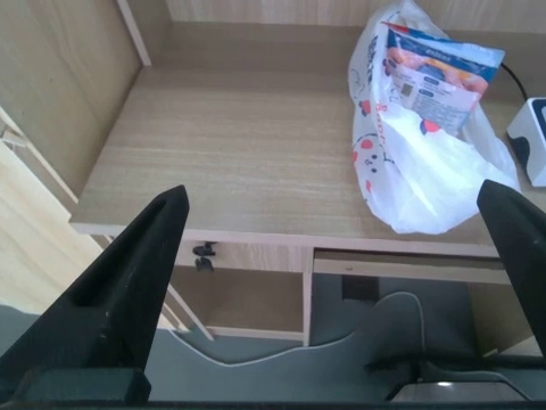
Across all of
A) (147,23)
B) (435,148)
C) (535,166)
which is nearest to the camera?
(435,148)

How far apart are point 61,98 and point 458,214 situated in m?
0.491

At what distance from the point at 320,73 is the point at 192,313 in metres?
0.576

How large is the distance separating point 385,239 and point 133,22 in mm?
489

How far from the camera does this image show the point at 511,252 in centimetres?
10.6

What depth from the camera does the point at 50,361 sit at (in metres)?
0.071

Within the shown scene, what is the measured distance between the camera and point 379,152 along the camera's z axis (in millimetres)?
461

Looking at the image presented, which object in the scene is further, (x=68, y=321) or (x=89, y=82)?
(x=89, y=82)

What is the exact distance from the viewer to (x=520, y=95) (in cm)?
57.5

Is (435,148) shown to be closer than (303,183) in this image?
Yes

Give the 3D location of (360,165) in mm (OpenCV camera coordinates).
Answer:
(105, -47, 461)

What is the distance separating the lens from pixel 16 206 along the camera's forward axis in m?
0.545

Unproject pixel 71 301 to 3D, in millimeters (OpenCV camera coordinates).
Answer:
(-44, 21, 84)

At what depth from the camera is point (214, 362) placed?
1.024 m

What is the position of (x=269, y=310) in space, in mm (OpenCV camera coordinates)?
(-12, 274, 979)

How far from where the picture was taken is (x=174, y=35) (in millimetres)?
699

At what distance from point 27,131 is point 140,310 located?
0.442m

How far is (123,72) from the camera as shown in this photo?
0.611 metres

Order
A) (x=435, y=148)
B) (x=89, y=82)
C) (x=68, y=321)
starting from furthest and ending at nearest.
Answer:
(x=89, y=82) → (x=435, y=148) → (x=68, y=321)

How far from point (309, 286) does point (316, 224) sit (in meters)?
0.233

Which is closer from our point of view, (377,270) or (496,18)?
(377,270)

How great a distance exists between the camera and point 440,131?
1.186 feet

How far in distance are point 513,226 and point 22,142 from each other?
1.604 feet
